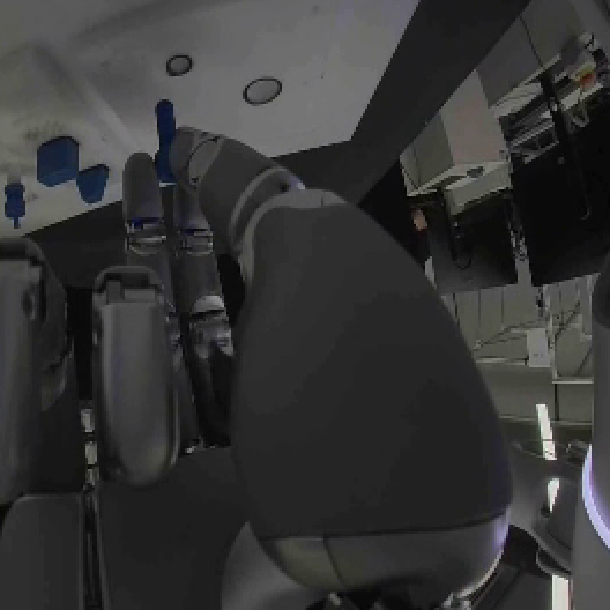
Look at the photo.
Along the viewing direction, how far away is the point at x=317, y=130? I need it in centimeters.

23.5cm.

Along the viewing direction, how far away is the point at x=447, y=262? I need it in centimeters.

177.9cm.

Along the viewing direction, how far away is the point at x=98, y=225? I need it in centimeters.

27.5cm.

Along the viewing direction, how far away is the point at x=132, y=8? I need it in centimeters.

8.2cm.

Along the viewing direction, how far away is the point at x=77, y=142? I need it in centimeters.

13.3cm.

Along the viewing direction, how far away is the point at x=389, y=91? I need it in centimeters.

21.0cm.

